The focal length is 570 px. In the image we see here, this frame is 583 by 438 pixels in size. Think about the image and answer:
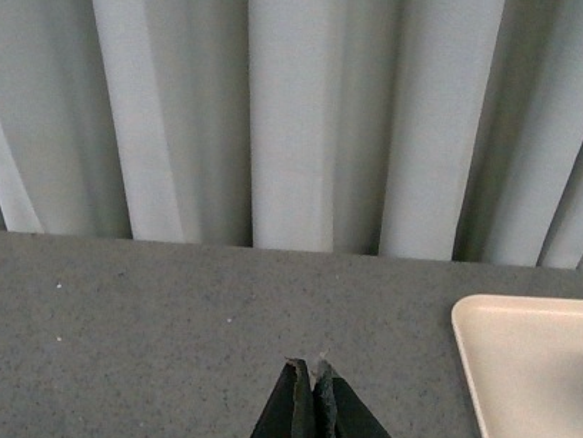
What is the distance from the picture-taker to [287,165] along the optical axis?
52.6 centimetres

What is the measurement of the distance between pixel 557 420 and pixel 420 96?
0.879 feet

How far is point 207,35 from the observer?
496mm

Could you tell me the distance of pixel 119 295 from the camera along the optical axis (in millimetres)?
511

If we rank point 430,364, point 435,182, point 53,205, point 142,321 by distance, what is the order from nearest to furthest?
point 430,364 → point 142,321 → point 435,182 → point 53,205

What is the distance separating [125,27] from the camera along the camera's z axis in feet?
1.503

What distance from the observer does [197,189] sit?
56.3 centimetres

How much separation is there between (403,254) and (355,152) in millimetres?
116

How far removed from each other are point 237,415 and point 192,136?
261 mm

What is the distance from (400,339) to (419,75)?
21.6cm

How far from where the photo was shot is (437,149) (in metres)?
0.505

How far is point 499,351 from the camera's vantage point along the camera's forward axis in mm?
461

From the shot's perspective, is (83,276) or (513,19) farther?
(83,276)

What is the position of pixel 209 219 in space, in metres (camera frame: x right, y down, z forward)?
(-0.086, 0.001, 0.591)

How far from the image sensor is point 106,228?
617 millimetres

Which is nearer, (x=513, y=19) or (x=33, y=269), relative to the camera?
(x=513, y=19)

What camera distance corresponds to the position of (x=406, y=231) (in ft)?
1.838

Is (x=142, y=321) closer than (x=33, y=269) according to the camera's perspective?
Yes

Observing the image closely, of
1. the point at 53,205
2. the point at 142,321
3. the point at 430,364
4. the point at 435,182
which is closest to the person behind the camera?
the point at 430,364

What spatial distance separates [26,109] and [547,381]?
49.5 cm

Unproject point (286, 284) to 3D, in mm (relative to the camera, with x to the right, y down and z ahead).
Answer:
(-5, 61, 535)

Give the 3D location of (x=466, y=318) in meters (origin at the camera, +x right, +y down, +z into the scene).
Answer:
(0.149, 0.086, 0.494)

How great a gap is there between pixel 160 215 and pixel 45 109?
14.5 cm
